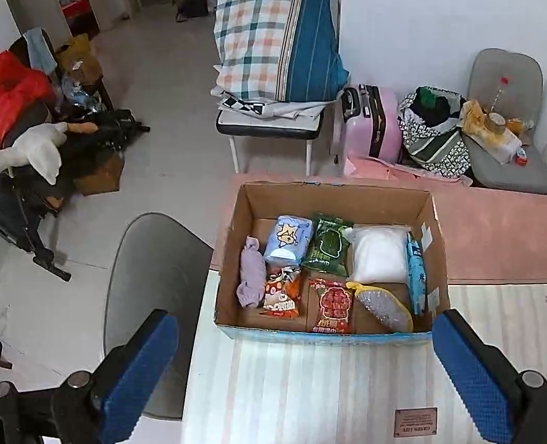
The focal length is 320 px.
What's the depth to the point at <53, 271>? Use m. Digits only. 1.381
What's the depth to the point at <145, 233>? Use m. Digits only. 0.538
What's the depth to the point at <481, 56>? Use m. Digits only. 0.944
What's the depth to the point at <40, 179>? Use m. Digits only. 1.244
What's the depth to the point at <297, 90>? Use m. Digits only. 1.151
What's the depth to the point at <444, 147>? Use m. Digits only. 1.103
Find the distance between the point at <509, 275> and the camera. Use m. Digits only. 0.510
